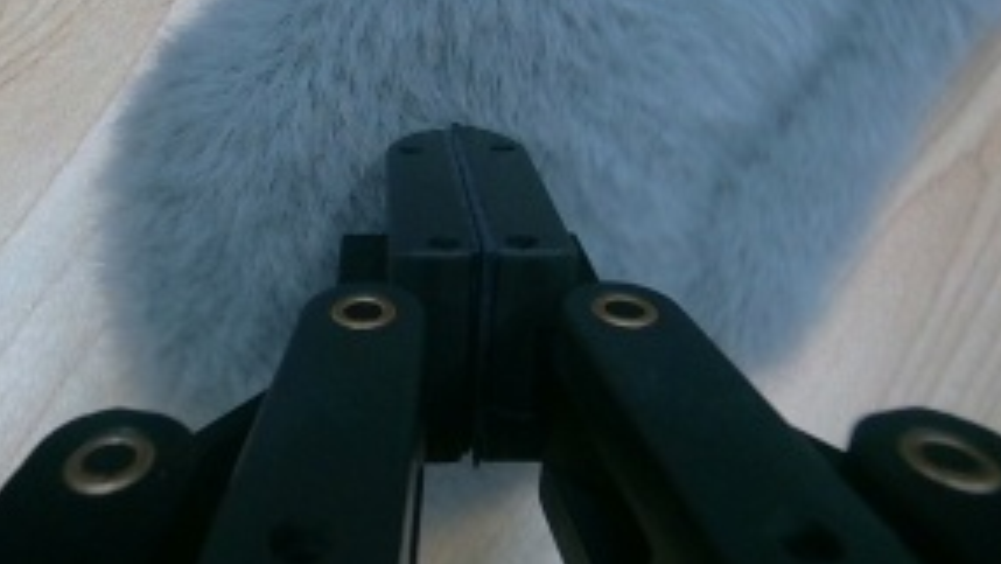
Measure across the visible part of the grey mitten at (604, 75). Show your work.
Actual size: about 15.2 cm
Endpoints: (123, 119), (971, 42)
Apparent size = sqrt((971 - 123)^2 + (119 - 42)^2) = 851 px
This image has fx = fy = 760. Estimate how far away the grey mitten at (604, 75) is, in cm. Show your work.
Distance = focal length * actual size / apparent size = 760 * 15.2 / 851 = 13.6 cm
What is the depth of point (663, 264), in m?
0.108
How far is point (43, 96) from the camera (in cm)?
13.1
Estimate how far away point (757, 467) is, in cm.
5.4
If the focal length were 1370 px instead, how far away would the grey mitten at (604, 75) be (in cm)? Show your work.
Distance = focal length * actual size / apparent size = 1370 * 15.2 / 851 = 24.5 cm
